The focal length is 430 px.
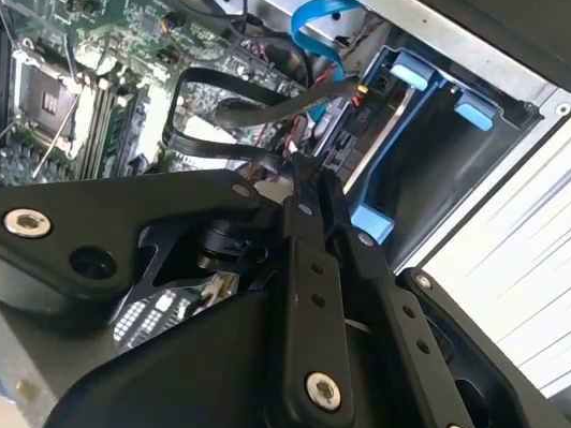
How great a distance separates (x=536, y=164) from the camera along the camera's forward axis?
329mm

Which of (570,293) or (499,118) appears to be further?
(570,293)

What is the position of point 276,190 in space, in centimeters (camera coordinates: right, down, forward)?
(-0.3, -0.7, 13.4)

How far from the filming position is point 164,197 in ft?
0.31

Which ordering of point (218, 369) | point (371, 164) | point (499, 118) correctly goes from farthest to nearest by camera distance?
point (371, 164)
point (499, 118)
point (218, 369)

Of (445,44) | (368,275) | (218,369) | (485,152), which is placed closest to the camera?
(218,369)

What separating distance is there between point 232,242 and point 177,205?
20mm

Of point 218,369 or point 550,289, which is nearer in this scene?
point 218,369

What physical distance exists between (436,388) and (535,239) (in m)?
0.35

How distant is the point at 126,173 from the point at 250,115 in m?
0.30

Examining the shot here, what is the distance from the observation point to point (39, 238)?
70 millimetres

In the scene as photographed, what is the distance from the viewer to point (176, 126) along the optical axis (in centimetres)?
38.2

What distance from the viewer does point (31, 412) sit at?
2.61 inches

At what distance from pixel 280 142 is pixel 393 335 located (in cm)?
24.2

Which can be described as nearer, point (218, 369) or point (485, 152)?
point (218, 369)

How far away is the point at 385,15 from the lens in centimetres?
15.2

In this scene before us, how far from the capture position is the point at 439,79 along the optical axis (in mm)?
187

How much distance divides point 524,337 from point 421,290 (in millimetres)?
389

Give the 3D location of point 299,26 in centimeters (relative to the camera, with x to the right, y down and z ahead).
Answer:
(0.6, -7.9, 17.4)

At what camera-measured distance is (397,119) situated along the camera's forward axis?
0.20 m

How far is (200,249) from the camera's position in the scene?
0.11 metres

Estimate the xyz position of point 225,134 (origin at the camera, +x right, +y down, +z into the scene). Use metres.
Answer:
(-0.052, -0.069, 0.369)

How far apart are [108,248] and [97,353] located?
0.057ft
